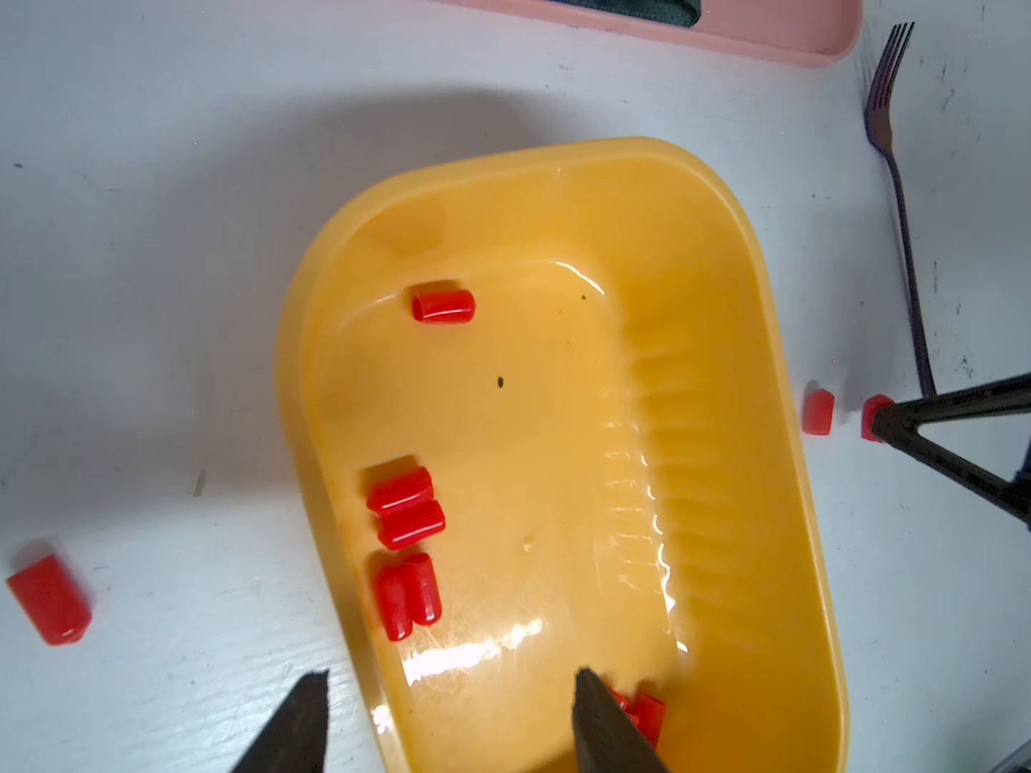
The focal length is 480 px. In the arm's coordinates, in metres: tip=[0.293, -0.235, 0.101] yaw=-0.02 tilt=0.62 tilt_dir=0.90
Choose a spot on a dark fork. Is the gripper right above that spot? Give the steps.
Dark fork: pixel (879, 96)
Going straight down, the gripper lands at: (359, 575)
Gap right in the image ≈ 0.311 m
Gap up in the image ≈ 0.234 m
Image right, in the arm's axes = (cos(yaw), sin(yaw)) = (cos(-0.02), sin(-0.02)) = (1.000, -0.020)
Image up, in the arm's axes = (-sin(yaw), cos(yaw)) = (0.020, 1.000)
Move = gap right × image right + gap up × image up = 0.311 × (1.000, -0.020) + 0.234 × (0.020, 1.000) = (0.316, 0.228) m
Goal = tip + move = (0.293, -0.235) + (0.316, 0.228) = (0.609, -0.007) m
Distance to move = √(0.316² + 0.228²) = 0.390 m
Lined up (within 0.02 m)? 0.390 ≥ 0.02, so no
